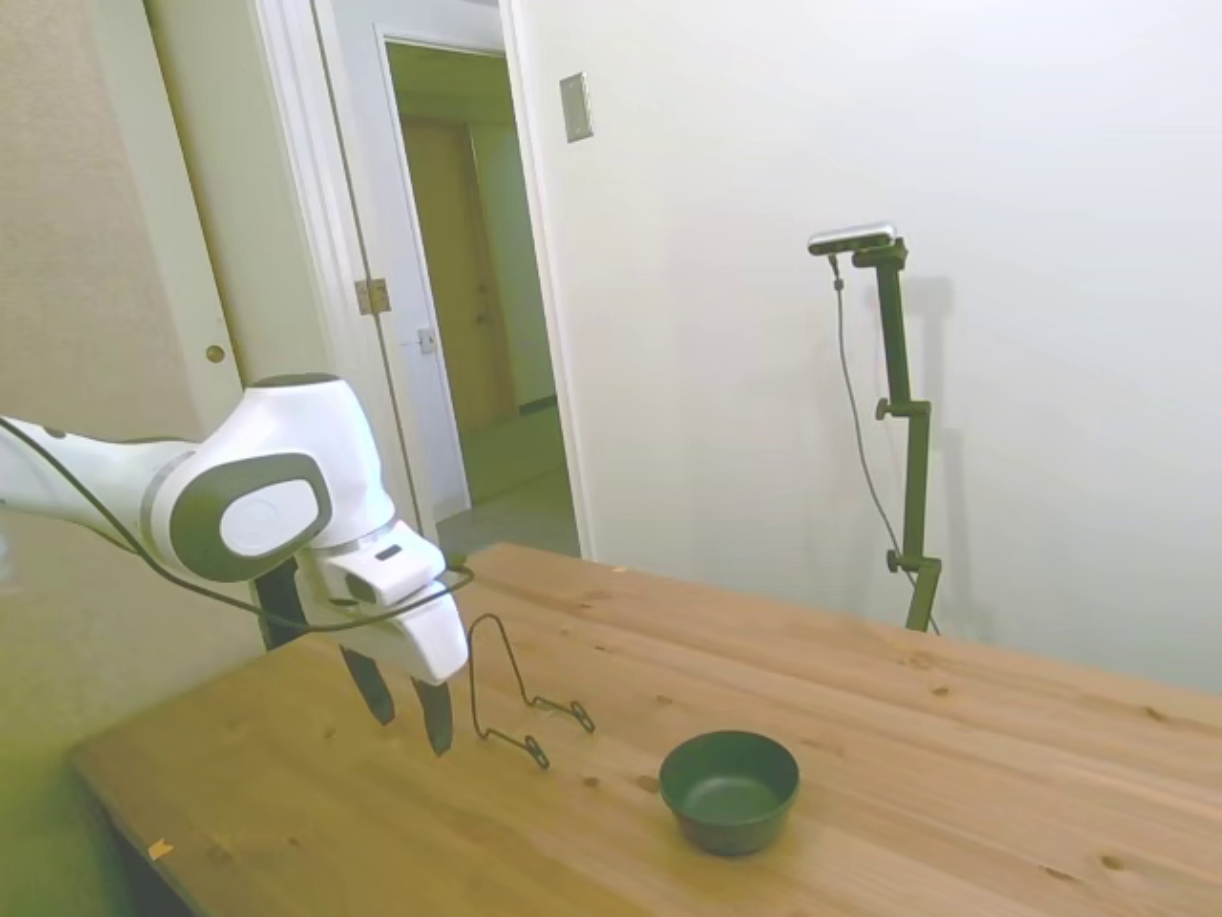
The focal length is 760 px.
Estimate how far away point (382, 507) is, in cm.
62.1
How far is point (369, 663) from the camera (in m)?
0.715
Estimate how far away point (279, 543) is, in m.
0.535
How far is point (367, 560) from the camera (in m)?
0.601
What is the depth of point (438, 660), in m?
0.601
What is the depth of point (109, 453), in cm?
56.3
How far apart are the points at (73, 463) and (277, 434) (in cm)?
14.2
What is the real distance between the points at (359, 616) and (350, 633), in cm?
3.0
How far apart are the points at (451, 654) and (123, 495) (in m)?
0.270
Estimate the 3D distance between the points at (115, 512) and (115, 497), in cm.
1.1
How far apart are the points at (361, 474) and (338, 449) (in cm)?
2.8
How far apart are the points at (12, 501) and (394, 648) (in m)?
0.285
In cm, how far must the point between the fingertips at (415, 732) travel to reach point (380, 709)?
4.4
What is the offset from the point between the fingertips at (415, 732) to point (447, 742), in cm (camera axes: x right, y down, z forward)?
3.7, -0.2, -3.0
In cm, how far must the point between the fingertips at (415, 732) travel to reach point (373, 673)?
6.8
